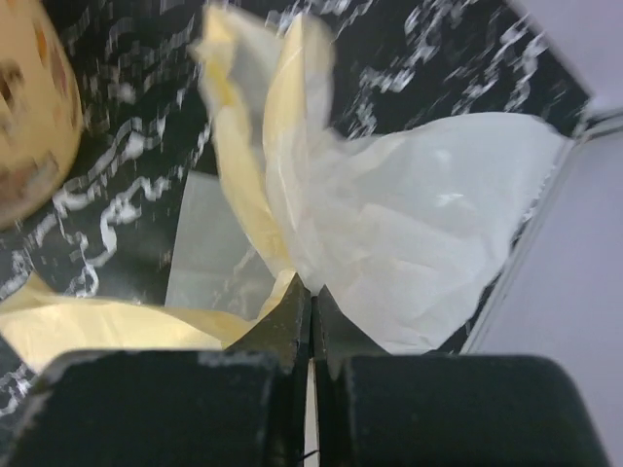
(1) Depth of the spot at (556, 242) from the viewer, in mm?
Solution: 504 mm.
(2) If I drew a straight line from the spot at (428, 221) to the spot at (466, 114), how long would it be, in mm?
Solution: 151 mm.
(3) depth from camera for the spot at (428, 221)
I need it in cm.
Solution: 43.0 cm.
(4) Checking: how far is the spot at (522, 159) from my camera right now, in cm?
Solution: 48.7 cm.
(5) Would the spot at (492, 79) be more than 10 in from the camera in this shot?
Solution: Yes.
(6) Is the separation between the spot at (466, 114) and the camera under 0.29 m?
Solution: No.
